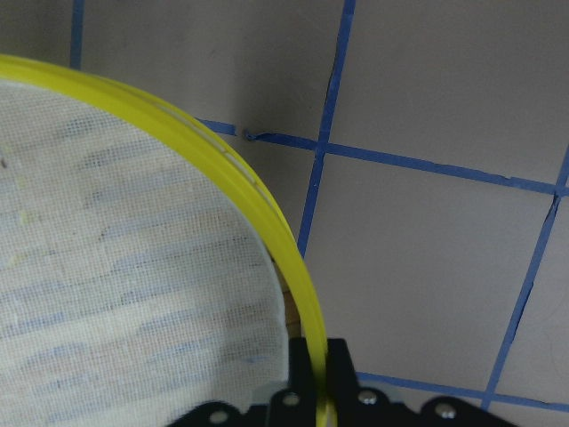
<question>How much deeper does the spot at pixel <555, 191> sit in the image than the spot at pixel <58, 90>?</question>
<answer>About 28.8 cm further away.</answer>
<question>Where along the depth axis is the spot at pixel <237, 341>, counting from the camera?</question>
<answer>I'd say 17.4 cm.</answer>
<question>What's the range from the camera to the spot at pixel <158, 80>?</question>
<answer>Approximately 38.1 cm.</answer>
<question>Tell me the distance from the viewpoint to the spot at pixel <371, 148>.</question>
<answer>39.4 cm.</answer>
